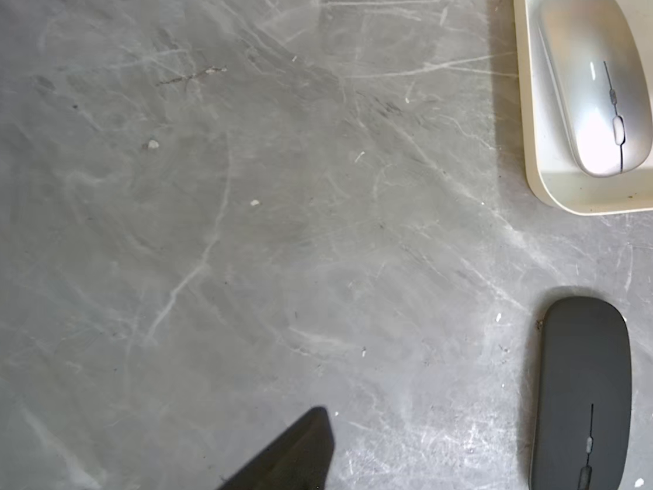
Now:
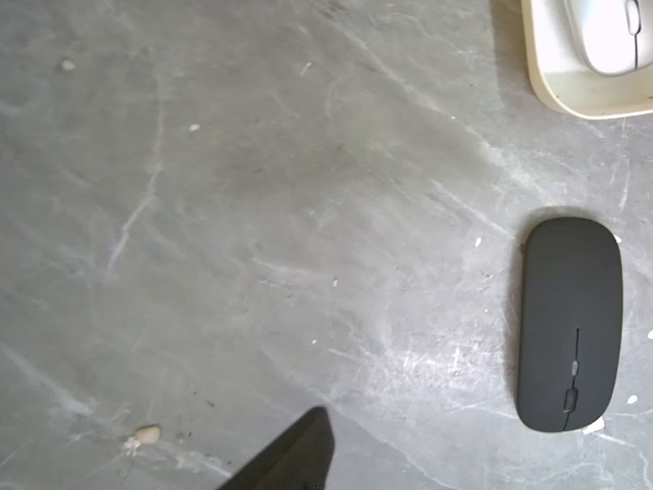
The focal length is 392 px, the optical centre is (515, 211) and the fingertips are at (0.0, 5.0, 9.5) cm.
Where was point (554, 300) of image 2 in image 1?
[571, 375]
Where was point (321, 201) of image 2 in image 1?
[359, 274]
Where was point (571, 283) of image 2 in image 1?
[587, 358]
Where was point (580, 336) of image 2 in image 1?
[594, 412]
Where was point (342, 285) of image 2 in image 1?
[370, 356]
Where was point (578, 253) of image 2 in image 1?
[592, 330]
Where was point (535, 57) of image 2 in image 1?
[534, 159]
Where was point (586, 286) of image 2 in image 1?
[600, 361]
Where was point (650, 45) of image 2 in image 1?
[633, 154]
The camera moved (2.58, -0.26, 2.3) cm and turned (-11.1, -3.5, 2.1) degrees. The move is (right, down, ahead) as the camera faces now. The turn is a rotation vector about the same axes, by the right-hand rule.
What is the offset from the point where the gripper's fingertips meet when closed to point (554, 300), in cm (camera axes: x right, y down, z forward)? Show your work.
Match in image 1: (571, 375)
Lens distortion: small
With the camera's turn undone = (571, 375) rotated by (11.1, 3.5, -2.1) degrees = (596, 290)
Disparity in x = 596 − 554 = 42 px
Pixels from centre = 596 − 515 = 81 px
Depth = (focal length × move right − pixels from centre × move ahead) / disparity = (392 × 2.58 − 81 × 2.3) / 42 = (1011.36 − 186.3) / 42 = 825.06 / 42 = 19.6 cm
Right of the camera ≈ 2.0 cm
Down from the camera ≈ 4.2 cm
From the fingertips = (right, down, depth) − fingertips = (2.0, 4.2, 19.6) − (0.0, 5.0, 9.5) = (2.0, -0.8, 10.1) cm
Between the fingers? no
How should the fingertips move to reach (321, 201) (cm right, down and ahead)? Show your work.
Match in image 1: (359, 274)
Lens distortion: small
With the camera's turn undone = (359, 274) rotated by (11.1, 3.5, -2.1) degrees = (389, 202)
Disparity in x = 389 − 321 = 68 px
Pixels from centre = 389 − 515 = -126 px
Depth = (focal length × move right − pixels from centre × move ahead) / disparity = (392 × 2.58 − (-126) × 2.3) / 68 = (1011.36 − (-289.8)) / 68 = 1301.16 / 68 = 19.1 cm
Right of the camera = (x − centre x) × depth / focal length = (321 − 515) × 19.1 / 392 = -9.5 cm
Down from the camera = (y − centre y) × depth / focal length = (201 − 211) × 19.1 / 392 = -0.5 cm
From the fingertips = (right, down, depth) − fingertips = (-9.5, -0.5, 19.1) − (0.0, 5.0, 9.5) = (-9.5, -5.5, 9.6) cm
Between the fingers? no
